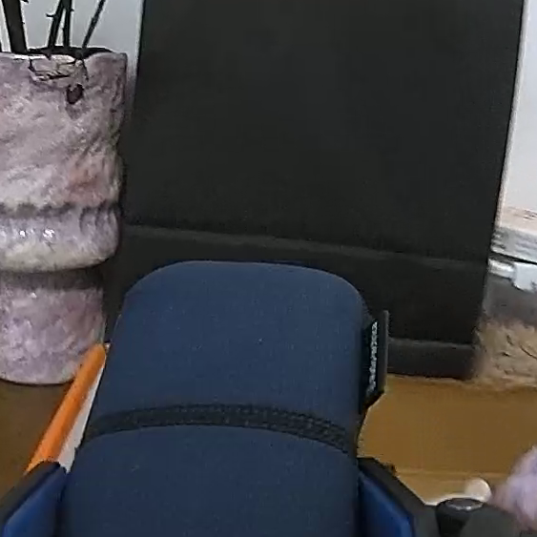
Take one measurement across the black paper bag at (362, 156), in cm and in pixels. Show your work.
True size: about 25.1 cm
Opposite edges: (128, 123), (500, 177)
Apparent size = sqrt((500 - 128)^2 + (177 - 123)^2) = 376 px
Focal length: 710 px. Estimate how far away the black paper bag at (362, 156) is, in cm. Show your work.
Depth = focal length * true size / apparent size = 710 * 25.1 / 376 = 47.4 cm
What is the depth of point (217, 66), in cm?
44.1
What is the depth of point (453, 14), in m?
0.414
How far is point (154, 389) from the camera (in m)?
0.151
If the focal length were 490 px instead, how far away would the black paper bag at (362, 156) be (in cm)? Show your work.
Depth = focal length * true size / apparent size = 490 * 25.1 / 376 = 32.7 cm
